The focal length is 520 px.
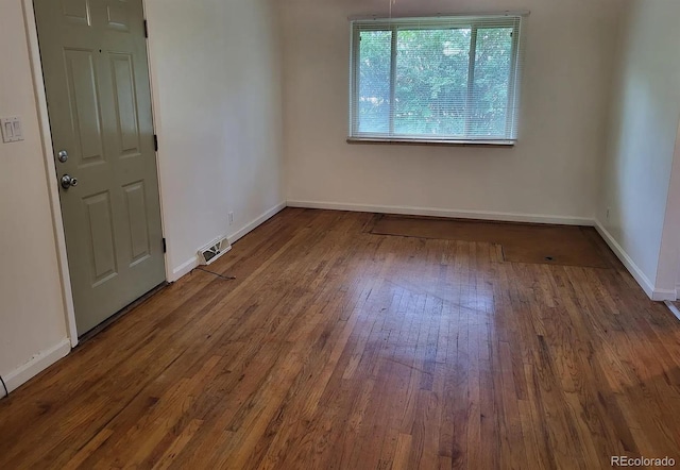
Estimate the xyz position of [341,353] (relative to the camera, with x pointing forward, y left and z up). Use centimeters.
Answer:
(282, -1, -64)

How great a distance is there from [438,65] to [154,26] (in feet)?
9.67

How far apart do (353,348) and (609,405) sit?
1.27 m

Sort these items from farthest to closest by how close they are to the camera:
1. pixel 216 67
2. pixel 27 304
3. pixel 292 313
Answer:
pixel 216 67 > pixel 292 313 > pixel 27 304

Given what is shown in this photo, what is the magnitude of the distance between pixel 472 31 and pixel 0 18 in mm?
4167

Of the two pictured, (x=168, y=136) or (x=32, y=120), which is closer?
(x=32, y=120)

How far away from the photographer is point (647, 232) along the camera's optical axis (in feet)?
12.1

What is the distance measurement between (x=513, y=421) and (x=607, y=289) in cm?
189

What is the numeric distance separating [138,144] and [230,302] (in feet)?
3.88

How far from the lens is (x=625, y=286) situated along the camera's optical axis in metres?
3.74

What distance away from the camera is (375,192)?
230 inches

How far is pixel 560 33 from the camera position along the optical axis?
4957mm

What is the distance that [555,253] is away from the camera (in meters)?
4.46

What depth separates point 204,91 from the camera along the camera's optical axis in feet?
13.4

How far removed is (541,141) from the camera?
5246mm

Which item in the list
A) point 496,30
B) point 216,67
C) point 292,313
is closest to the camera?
point 292,313

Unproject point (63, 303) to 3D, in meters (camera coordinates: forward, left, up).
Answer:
(2.73, 1.46, -0.36)

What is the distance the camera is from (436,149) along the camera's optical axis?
217 inches

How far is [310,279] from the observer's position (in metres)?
3.90

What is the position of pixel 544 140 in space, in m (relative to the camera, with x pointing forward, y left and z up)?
(5.24, -2.07, 0.95)

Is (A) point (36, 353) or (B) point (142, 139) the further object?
(B) point (142, 139)

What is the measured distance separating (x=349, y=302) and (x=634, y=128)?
2735mm
